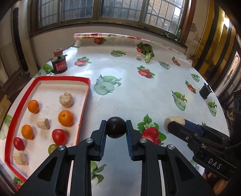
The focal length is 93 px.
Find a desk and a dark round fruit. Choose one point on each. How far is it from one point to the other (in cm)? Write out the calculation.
Desk: at (135, 93), depth ~ 27.0 cm
Dark round fruit: at (116, 127), depth ~ 11.0 cm
Offset in the image plane ~ 7.7 cm
Depth offset = 27.0 - 11.0 = 16.0 cm
Total distance = sqrt(offset in the image plane**2 + depth offset**2) = sqrt(7.7**2 + 16.0**2) = 17.8 cm
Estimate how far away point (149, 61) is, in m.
0.43
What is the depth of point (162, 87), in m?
0.31
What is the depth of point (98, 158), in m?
0.07
